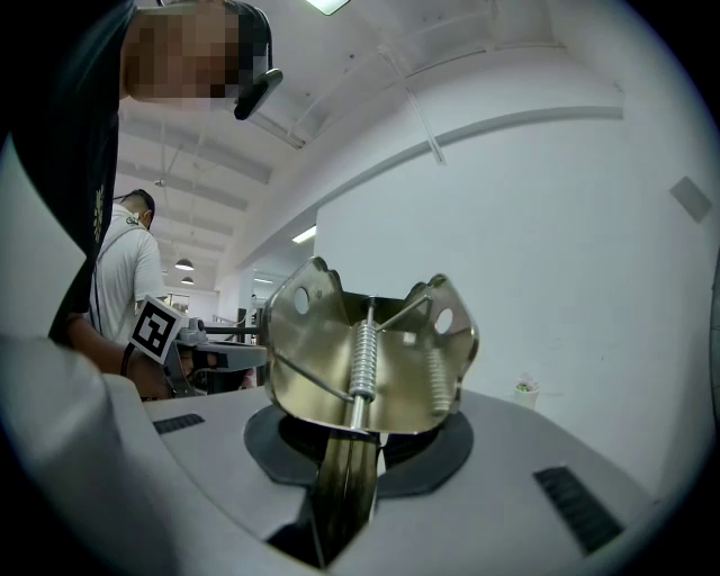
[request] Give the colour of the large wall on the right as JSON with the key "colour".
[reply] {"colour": "white"}
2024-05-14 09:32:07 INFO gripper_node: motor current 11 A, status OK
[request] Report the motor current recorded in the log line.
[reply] 11 A
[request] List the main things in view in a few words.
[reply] Metal part with spring, two people, square black-and-white marker, potted plant, ceiling lights, white wall
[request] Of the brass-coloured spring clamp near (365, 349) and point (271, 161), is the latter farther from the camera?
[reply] yep
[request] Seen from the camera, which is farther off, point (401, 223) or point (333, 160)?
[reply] When point (401, 223) and point (333, 160) are compared by camera distance, the farther is point (333, 160).
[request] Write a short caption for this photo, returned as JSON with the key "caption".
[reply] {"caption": "A shiny metal part with a coiled spring seen up close in a bright indoor space, with two people to the left"}
